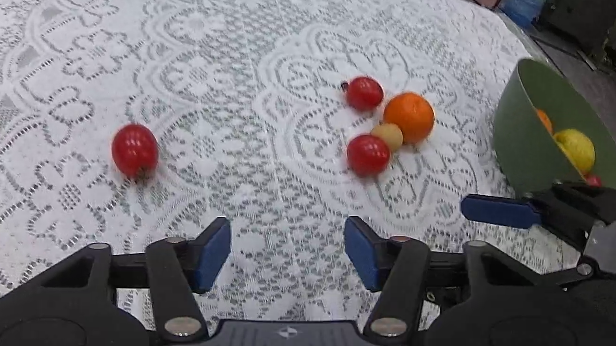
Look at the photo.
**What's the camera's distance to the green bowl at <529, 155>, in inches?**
About 10.0 inches from the camera.

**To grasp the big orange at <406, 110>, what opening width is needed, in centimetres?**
Just about 4.2 centimetres.

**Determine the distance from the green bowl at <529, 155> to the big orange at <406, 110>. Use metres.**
Somewhere around 0.122 metres.

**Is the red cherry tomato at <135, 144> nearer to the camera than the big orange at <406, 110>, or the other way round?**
The red cherry tomato is closer to the camera.

